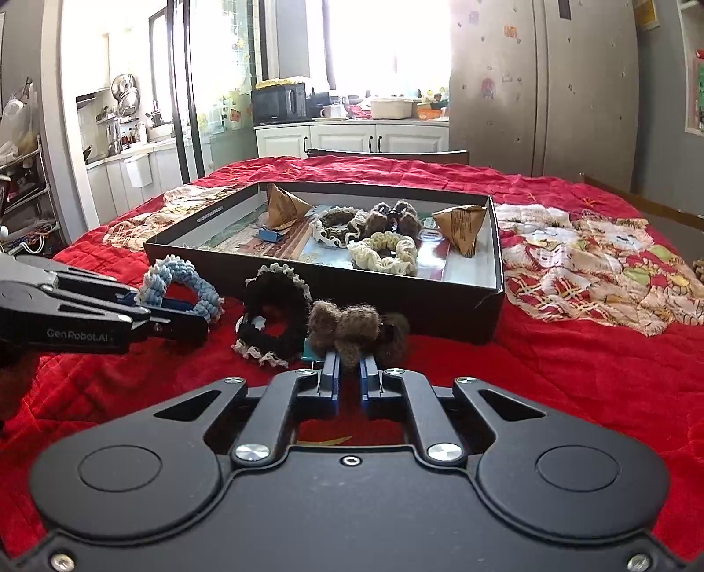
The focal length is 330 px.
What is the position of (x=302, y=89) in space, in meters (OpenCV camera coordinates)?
(-0.311, -1.201, 1.844)

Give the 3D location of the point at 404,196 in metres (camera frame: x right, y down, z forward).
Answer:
(0.065, -0.099, 0.389)

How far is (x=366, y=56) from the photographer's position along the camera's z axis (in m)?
2.005

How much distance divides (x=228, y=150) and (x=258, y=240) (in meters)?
2.039

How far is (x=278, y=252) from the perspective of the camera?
1.053ft

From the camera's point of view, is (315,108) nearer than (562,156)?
No

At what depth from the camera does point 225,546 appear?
0.105 ft

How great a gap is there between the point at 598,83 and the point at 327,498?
1619mm

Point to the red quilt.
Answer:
(550, 374)

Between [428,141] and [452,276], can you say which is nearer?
[452,276]

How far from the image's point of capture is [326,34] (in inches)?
78.87

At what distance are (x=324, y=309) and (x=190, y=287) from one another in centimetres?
13.0

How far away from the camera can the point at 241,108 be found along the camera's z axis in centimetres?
208.3

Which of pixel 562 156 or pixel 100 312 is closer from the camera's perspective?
pixel 100 312

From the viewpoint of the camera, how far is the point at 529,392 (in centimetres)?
15.9

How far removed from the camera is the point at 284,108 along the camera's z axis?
77.22 inches

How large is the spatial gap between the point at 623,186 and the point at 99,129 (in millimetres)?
4920

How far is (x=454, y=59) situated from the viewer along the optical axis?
1.139 meters
